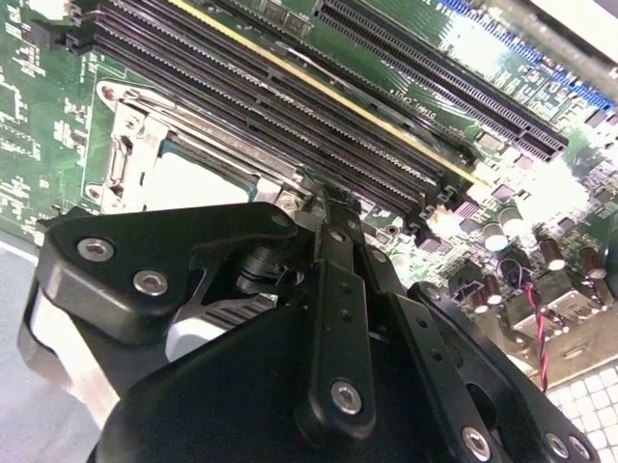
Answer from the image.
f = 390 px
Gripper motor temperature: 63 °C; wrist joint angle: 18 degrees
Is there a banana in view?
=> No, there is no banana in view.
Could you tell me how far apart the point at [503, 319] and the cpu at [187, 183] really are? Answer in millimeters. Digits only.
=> 153
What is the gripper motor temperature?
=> The gripper motor temperature is 63 °C.
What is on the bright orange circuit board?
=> The circuit board is green, not orange, and it holds long slots, a processor socket and many small components.
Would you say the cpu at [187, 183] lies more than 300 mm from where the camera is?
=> no
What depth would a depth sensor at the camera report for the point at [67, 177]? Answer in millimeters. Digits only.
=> 180
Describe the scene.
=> A black robotic gripper with silver screws reaches over a green computer circuit board. The board has long dark slots, a metal-framed processor socket and many small components. A grey surface shows at the lower left.
